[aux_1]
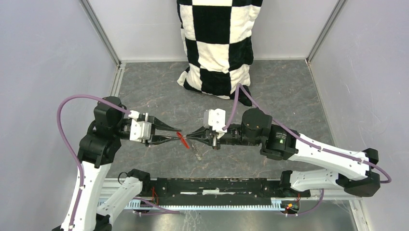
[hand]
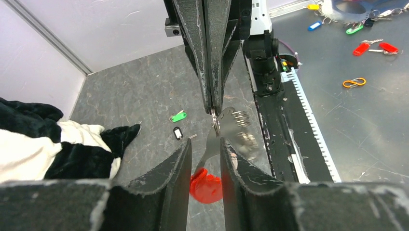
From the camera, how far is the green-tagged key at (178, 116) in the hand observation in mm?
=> about 645 mm
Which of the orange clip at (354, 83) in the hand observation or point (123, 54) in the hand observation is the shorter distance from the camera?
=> the orange clip at (354, 83) in the hand observation
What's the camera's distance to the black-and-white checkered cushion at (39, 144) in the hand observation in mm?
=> about 450 mm
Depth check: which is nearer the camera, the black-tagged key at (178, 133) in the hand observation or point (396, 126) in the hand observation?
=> point (396, 126) in the hand observation
